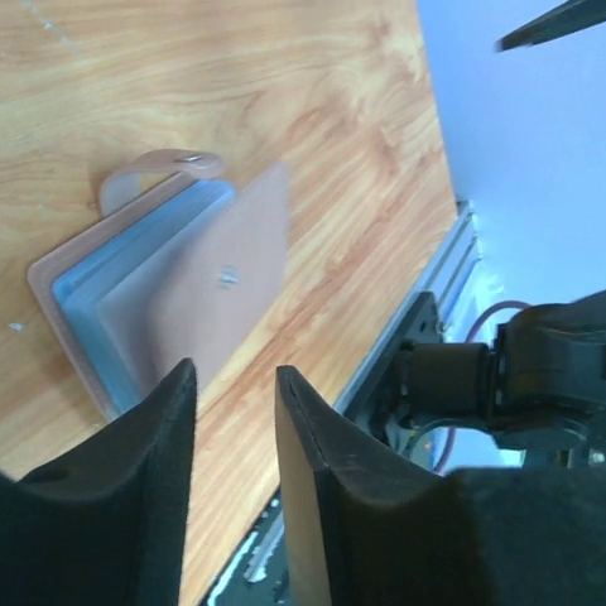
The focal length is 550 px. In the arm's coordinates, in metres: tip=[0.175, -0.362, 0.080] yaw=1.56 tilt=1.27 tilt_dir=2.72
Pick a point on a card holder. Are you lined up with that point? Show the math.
Card holder: pixel (158, 287)
Going straight down, the gripper lands at: (100, 380)
Error right in the picture ~ 0.013 m
Error up in the picture ~ 0.034 m
Picture right, in the arm's axes = (cos(yaw), sin(yaw)) = (cos(1.56), sin(1.56)) = (0.011, 1.000)
Picture up, in the arm's axes = (-sin(yaw), cos(yaw)) = (-1.000, 0.011)
Move = error right * picture right + error up * picture up = 0.013 * (0.011, 1.000) + 0.034 * (-1.000, 0.011) = (-0.034, 0.013) m
Target = tip + move = (0.175, -0.362) + (-0.034, 0.013) = (0.141, -0.349) m
Length of the move = sqrt((-0.034)**2 + 0.013**2) = 0.036 m
Lined up (within 0.02 m)? 0.036 >= 0.02, so no
